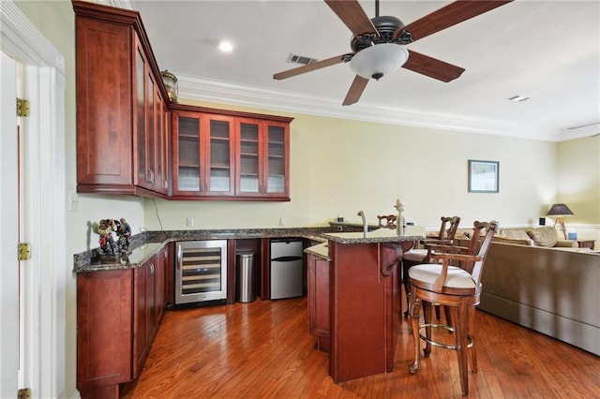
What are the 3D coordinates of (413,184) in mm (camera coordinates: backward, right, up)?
(-5352, 2113, 270)

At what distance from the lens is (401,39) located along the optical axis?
202 centimetres

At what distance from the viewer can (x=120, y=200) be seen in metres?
2.87

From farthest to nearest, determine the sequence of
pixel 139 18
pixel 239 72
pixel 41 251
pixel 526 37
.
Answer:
pixel 239 72, pixel 526 37, pixel 139 18, pixel 41 251

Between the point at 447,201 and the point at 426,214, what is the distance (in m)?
0.56

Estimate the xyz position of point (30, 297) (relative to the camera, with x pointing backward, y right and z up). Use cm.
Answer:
(-153, -143, -52)

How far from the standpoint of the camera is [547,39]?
117 inches

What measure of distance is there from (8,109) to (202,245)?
2449 millimetres

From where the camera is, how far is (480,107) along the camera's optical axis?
5.08 meters

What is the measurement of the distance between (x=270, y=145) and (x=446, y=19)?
106 inches

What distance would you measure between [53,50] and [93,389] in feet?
6.73

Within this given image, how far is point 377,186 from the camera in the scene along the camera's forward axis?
16.7 ft

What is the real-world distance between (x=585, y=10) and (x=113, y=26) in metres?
3.83

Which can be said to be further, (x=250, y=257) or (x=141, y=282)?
(x=250, y=257)

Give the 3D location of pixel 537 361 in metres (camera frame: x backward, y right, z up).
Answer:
(-2.36, 1.94, -1.32)

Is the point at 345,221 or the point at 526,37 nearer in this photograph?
the point at 526,37

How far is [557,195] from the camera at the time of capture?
649cm

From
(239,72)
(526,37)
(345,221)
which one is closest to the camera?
(526,37)

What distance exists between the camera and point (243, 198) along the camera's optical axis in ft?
13.0

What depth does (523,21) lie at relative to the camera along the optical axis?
2678 millimetres

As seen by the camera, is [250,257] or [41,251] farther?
[250,257]

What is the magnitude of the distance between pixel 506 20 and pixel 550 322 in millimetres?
2893

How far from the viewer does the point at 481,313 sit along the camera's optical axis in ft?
11.2
